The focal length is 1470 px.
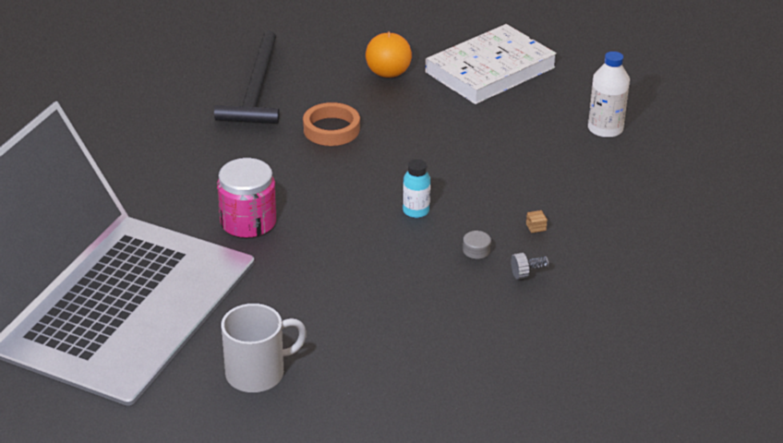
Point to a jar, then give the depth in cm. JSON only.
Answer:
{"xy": [246, 197], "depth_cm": 224.8}

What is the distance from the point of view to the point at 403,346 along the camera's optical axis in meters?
2.104

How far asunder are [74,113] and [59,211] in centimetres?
40.4

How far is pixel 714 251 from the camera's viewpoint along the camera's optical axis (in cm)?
228.5

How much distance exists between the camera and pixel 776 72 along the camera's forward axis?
2705mm

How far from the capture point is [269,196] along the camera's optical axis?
2267 mm

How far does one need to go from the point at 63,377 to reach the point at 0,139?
63.1cm

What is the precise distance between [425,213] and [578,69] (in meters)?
0.533

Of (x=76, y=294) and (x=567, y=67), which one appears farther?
(x=567, y=67)

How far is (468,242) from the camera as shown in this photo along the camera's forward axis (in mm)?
2257

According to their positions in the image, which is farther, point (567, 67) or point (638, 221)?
point (567, 67)

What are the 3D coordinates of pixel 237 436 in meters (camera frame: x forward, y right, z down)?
(1.961, -0.206, 0.287)

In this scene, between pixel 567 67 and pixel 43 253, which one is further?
pixel 567 67

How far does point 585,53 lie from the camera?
2.752 meters

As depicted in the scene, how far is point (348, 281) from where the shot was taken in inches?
87.27

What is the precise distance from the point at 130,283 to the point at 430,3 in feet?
3.269

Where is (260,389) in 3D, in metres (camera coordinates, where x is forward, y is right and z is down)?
(2.027, -0.181, 0.233)

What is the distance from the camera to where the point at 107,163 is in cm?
245.3
